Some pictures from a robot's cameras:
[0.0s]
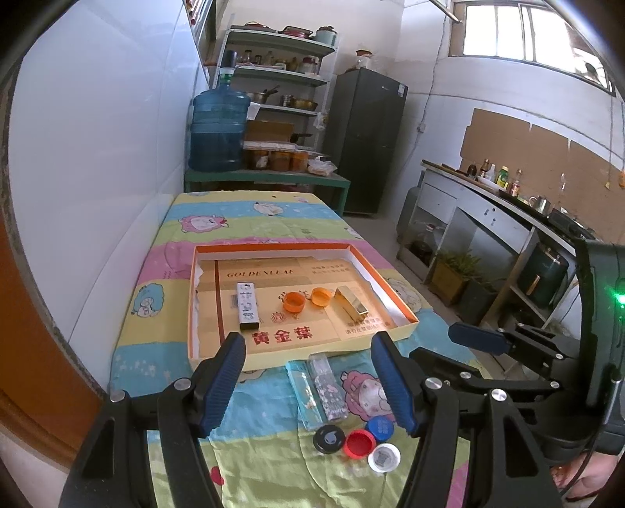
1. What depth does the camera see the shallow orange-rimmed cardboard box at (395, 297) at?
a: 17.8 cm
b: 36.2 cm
b
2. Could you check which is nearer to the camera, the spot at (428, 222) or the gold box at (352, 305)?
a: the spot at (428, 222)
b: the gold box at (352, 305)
b
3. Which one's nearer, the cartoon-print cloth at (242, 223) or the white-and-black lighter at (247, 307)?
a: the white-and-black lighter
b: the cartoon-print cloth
a
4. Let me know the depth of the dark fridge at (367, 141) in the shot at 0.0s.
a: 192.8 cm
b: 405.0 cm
a
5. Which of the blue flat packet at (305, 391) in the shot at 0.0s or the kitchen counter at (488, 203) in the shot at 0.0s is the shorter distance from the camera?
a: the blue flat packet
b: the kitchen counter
a
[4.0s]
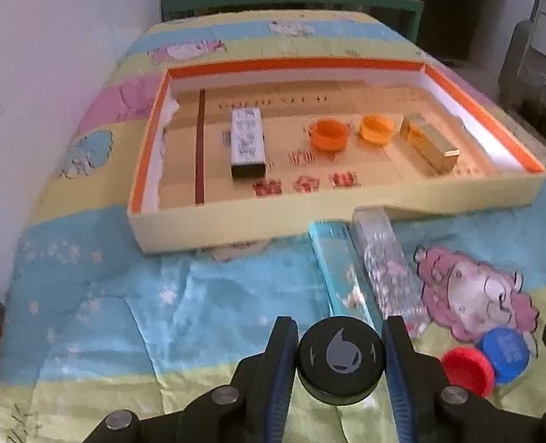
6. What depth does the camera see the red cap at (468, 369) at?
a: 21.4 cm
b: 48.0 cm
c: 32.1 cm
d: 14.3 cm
d
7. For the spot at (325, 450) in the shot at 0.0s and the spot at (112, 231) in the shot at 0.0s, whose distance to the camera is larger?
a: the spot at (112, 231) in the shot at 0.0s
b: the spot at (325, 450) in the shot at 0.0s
a
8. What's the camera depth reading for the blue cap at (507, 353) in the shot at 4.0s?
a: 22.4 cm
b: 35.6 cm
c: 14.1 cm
c
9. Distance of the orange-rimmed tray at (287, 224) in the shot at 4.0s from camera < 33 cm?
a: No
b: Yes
b
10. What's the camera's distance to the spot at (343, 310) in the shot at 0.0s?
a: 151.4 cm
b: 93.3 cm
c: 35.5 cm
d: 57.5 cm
c
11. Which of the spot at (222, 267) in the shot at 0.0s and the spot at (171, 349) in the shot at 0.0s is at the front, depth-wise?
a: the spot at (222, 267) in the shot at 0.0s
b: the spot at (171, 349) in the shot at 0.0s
b
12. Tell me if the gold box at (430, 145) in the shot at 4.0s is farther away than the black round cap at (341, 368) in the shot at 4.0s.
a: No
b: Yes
b
